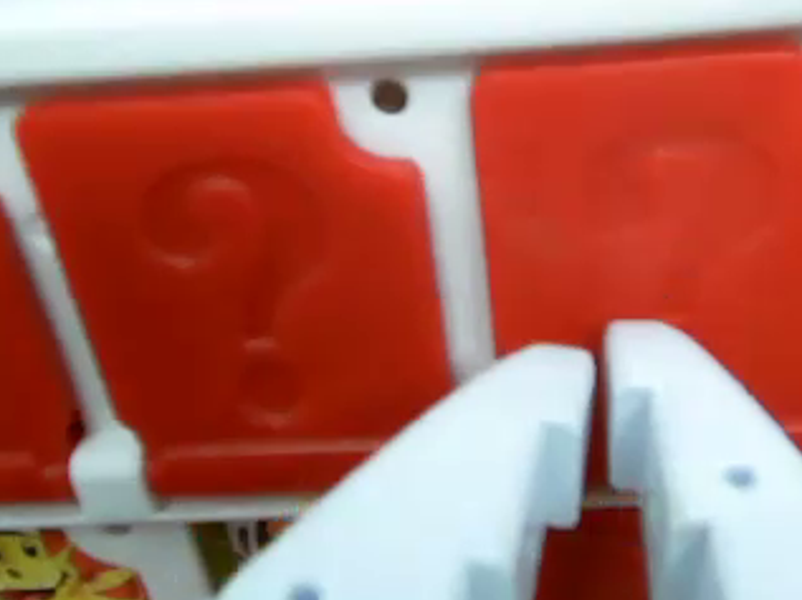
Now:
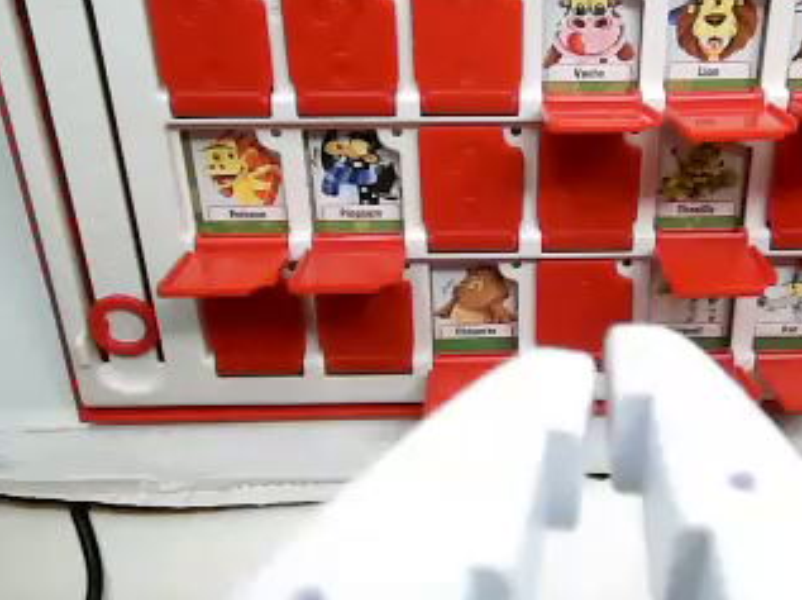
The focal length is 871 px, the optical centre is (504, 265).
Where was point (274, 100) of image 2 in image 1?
[80, 468]
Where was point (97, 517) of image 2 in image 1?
out of view
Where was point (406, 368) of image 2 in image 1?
out of view
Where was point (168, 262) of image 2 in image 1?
out of view
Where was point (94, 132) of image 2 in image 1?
out of view
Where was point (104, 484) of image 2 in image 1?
out of view
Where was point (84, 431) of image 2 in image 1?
out of view
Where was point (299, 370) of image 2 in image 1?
out of view
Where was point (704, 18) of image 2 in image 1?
out of view
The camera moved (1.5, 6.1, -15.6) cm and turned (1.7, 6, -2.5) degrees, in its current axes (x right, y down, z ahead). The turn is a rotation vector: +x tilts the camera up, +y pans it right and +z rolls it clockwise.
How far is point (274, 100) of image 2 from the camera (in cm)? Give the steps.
Same point in image 1: (80, 468)
Lens distortion: small
Corrected for the turn = (80, 468) rotated by (-1.7, -6, 2.5) degrees = (-53, 487)
Disparity in y = 487 − 100 = 387 px
Pixels from centre = 487 − 265 = 222 px
Depth = (focal length × move down − pixels from centre × move ahead) / disparity = (871 × 6.1 − 222 × (-15.6)) / 387 = (5313.1 − (-3463.2)) / 387 = 8776.3 / 387 = 22.7 cm
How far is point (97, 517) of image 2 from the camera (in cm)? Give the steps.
Same point in image 1: out of view, so can't triangulate
Depth ≈ 27.6 cm
